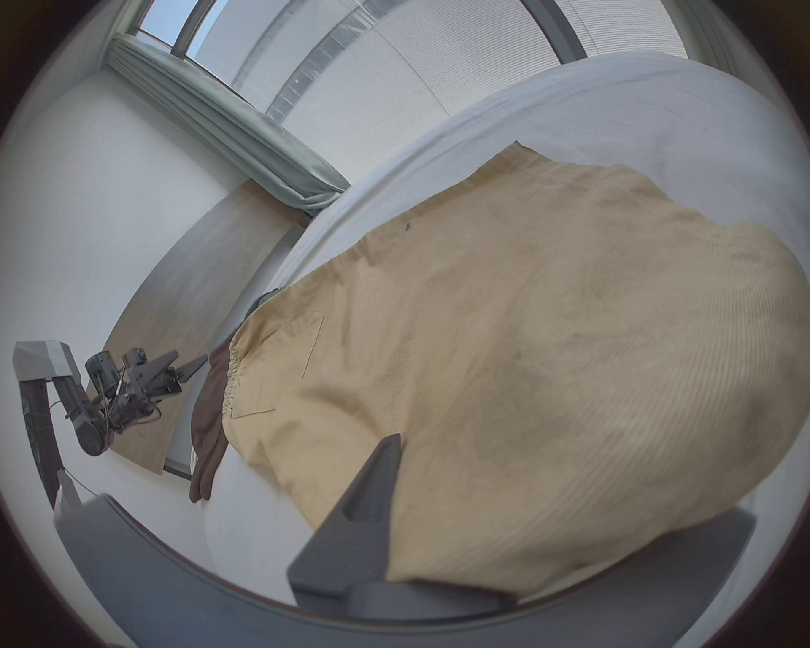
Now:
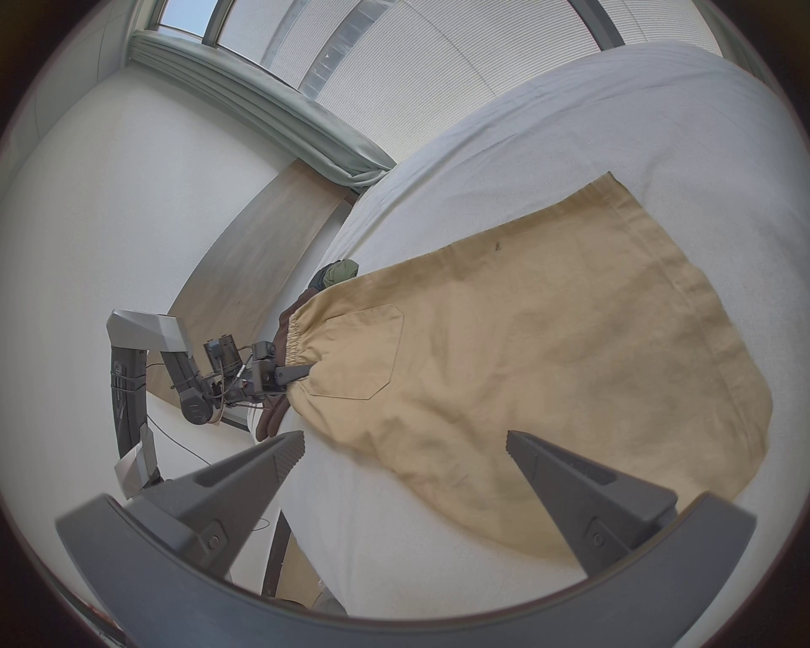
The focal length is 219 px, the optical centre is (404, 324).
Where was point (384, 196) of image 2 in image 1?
[333, 217]
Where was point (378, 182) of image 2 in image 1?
[331, 204]
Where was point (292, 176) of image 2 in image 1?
[242, 197]
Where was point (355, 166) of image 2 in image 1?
[307, 187]
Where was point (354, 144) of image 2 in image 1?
[308, 164]
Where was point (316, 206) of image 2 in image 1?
[266, 229]
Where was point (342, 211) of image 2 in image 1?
[293, 234]
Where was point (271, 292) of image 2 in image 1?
[212, 324]
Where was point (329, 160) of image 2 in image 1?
[281, 181]
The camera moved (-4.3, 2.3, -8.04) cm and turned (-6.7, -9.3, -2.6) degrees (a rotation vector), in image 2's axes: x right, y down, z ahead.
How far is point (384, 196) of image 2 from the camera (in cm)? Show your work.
In image 1: (333, 217)
Lens distortion: too large to triangulate
Depth by eye ~ 77.7 cm
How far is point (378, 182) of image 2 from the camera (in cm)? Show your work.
In image 1: (331, 204)
Lens distortion: too large to triangulate
Depth by eye ~ 112.2 cm
